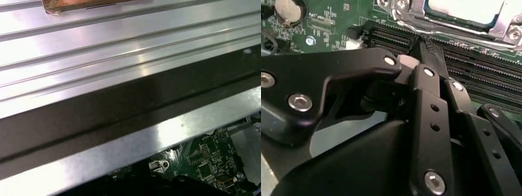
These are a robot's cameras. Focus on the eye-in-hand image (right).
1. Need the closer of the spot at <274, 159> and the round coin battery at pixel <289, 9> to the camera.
It's the spot at <274, 159>.
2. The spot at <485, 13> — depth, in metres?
I'd say 0.143 metres.
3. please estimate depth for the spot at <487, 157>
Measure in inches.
Its depth is about 3.3 inches.
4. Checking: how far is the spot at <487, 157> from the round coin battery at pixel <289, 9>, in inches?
Around 6.4 inches, point to point.
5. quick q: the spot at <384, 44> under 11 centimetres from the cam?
No.
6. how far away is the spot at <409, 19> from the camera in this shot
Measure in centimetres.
16.3 centimetres or so.
